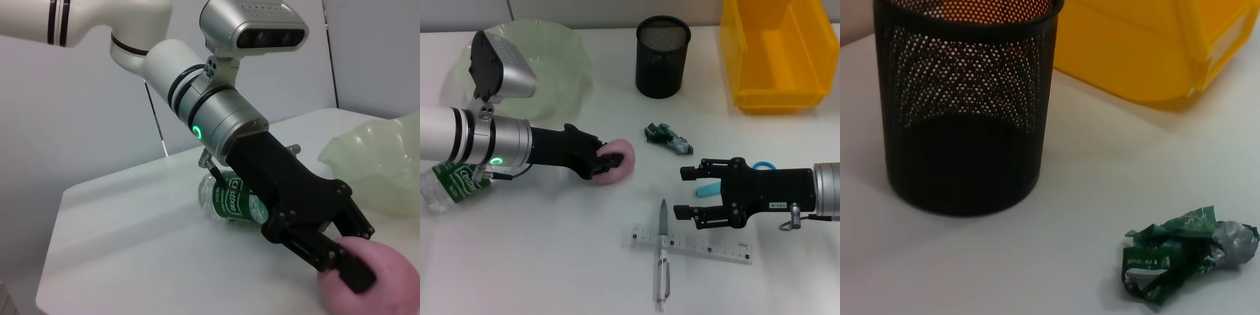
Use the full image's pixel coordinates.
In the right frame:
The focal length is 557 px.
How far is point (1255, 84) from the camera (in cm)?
44.5
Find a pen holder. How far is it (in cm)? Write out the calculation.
Location: (965, 90)
Edges: (879, 82), (1050, 82)
Span in the image = 1050 - 879 = 171 px
Actual span ≈ 7.5 cm
Distance = focal length · actual span / span in the image = 557 · 7.5 / 171 = 24.4 cm
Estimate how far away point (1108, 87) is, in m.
0.389
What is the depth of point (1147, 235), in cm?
26.1
